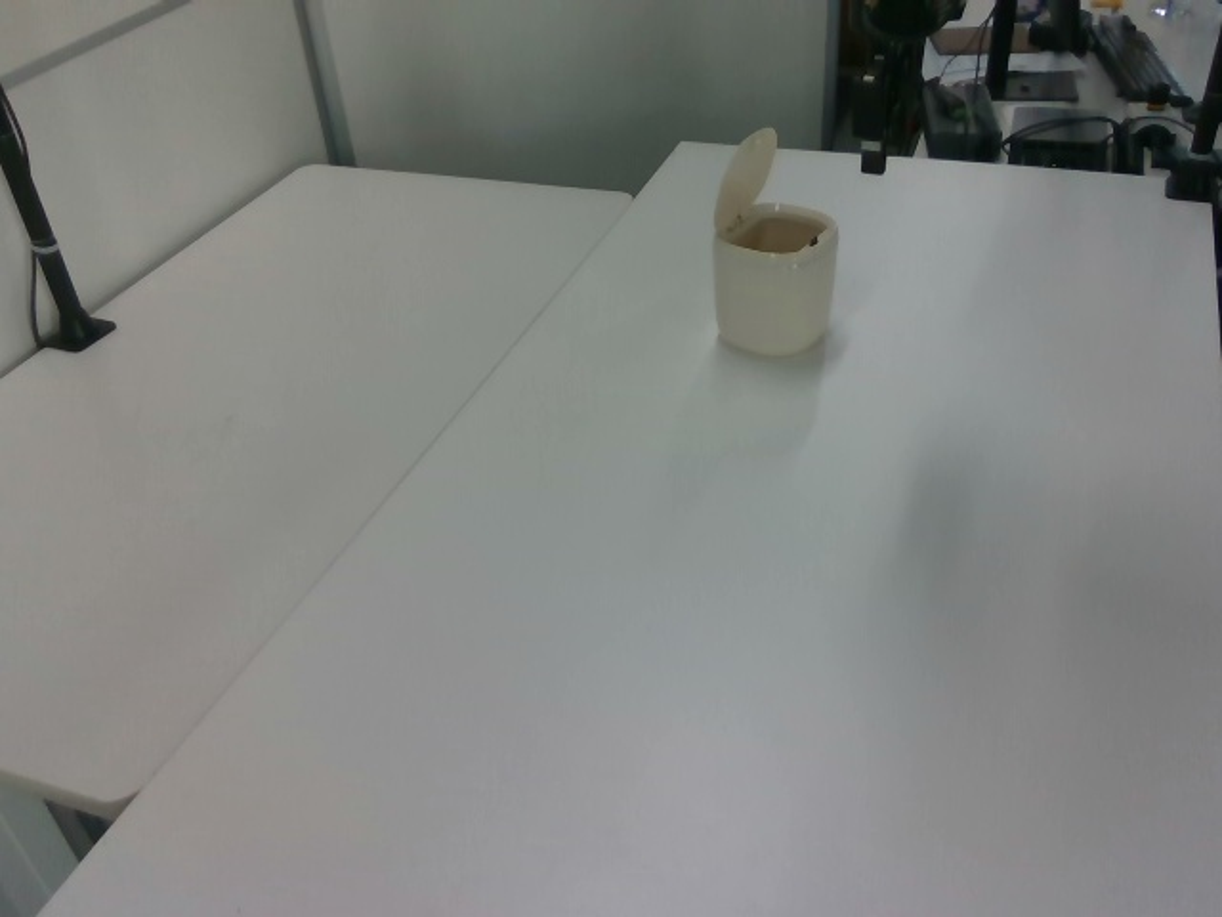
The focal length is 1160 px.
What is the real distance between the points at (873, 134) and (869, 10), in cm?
10.0
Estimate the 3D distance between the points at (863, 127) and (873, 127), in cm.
0.8
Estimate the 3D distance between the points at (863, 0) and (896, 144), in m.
0.17
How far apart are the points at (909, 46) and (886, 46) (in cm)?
5.1
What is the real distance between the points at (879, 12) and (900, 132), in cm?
14.9
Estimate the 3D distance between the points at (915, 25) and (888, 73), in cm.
4.3
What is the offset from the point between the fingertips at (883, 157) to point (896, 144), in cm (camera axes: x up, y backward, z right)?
1.7, -1.6, 1.6
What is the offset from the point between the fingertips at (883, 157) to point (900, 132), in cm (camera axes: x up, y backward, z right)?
2.5, -0.8, 1.8
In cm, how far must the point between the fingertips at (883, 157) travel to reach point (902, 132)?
3.2
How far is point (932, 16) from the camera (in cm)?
96.2
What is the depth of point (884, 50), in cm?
97.2
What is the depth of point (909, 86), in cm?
104.3
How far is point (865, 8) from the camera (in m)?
0.96
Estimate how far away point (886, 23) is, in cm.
95.8
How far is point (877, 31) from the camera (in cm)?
96.5
